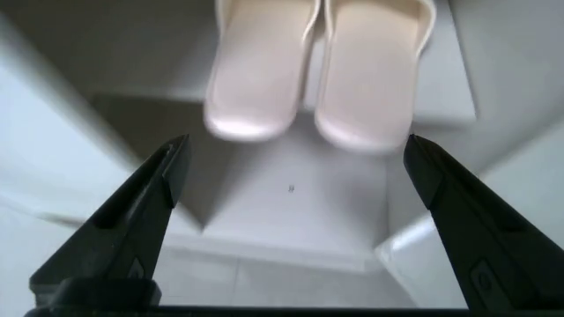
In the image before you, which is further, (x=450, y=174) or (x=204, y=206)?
(x=204, y=206)

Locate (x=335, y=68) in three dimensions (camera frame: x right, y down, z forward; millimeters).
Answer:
(44, -72, 230)

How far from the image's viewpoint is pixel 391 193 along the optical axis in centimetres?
41.5

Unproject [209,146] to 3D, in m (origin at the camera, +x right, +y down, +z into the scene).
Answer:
(-0.113, -0.018, 0.463)

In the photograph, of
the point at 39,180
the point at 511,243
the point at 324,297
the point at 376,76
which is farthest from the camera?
the point at 324,297

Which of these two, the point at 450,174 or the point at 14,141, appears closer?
the point at 450,174

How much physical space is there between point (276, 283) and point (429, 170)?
0.472 meters

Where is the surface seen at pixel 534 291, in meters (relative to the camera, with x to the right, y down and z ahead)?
(0.057, 0.030, 0.064)

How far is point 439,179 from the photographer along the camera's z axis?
101 mm

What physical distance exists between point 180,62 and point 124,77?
49 millimetres

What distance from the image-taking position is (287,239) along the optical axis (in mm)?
393

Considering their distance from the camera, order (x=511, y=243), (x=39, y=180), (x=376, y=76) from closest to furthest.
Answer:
1. (x=511, y=243)
2. (x=376, y=76)
3. (x=39, y=180)

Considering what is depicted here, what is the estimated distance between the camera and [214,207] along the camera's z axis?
1.378ft

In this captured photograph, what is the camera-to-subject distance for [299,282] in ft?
1.703

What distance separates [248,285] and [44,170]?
1.189ft

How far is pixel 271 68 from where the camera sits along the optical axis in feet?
0.796

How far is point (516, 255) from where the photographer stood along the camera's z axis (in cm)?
7.0

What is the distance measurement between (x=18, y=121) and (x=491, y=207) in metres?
0.293

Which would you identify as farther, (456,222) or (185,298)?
(185,298)

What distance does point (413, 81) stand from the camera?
8.89 inches

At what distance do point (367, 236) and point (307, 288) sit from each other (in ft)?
0.637

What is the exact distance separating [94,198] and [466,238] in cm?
39.6

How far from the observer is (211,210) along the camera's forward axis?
41.8 centimetres
